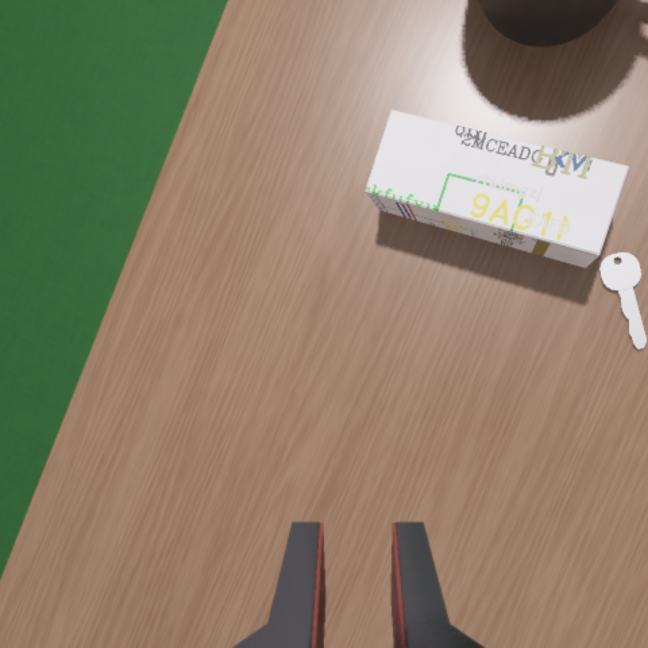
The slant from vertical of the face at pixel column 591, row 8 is 6°.
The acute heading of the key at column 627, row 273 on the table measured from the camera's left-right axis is 78°.
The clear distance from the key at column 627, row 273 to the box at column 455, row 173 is 6 mm.
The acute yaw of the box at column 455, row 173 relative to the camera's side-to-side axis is 19°.
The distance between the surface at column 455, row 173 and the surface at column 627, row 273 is 100 mm.
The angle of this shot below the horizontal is 75°.
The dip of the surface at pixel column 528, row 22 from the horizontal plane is 84°.
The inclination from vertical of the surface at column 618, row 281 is 89°.
